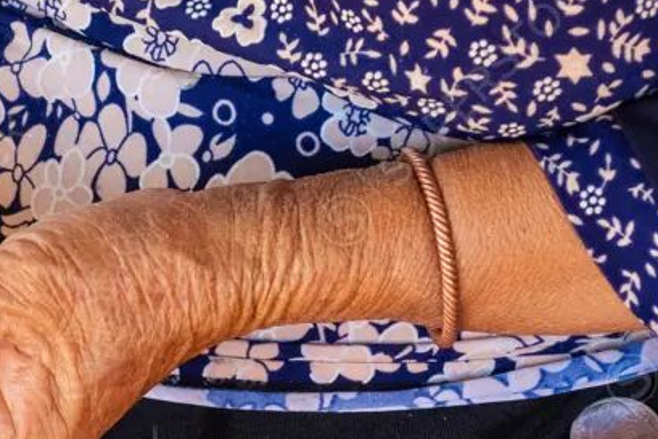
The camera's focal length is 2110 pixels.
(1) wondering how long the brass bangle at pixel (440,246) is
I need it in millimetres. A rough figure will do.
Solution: 55
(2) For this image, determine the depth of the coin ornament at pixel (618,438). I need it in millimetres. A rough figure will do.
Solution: 640
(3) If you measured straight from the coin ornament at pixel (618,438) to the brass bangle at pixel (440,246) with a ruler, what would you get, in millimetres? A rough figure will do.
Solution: 94
